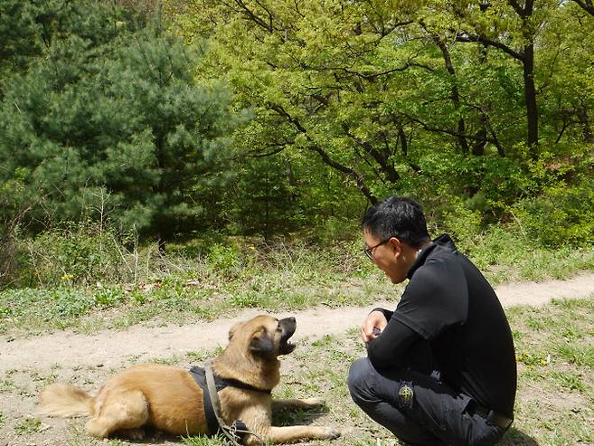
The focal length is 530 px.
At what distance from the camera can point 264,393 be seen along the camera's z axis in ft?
12.7

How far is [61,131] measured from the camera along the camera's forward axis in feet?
46.8

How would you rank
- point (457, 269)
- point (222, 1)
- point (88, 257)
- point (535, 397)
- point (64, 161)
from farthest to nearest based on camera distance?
point (222, 1) → point (64, 161) → point (88, 257) → point (535, 397) → point (457, 269)

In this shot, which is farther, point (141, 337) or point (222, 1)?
point (222, 1)

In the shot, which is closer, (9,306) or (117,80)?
(9,306)

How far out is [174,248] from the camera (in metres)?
16.0

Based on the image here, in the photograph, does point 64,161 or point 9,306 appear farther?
point 64,161

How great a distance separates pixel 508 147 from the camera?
53.4 feet

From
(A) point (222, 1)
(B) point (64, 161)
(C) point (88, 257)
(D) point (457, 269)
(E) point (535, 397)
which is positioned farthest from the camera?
(A) point (222, 1)

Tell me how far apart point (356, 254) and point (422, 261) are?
8.85m

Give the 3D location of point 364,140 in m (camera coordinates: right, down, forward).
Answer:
(2.00, -2.43, 15.70)

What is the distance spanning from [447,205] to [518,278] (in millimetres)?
7179

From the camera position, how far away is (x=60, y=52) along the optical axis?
1520cm

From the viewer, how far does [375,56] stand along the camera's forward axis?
14846 millimetres

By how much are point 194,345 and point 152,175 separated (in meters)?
9.68

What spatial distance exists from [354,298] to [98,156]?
32.6 feet

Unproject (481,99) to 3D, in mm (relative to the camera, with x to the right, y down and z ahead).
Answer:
(5308, -3538, 15317)

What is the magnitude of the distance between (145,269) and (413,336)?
7.10 m

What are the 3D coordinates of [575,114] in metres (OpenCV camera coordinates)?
(8.77, -3.42, 16.77)

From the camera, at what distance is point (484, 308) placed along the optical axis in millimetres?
2944

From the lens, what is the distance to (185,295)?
7.66m

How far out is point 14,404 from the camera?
460 centimetres

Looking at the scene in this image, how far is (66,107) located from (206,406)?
40.7 ft
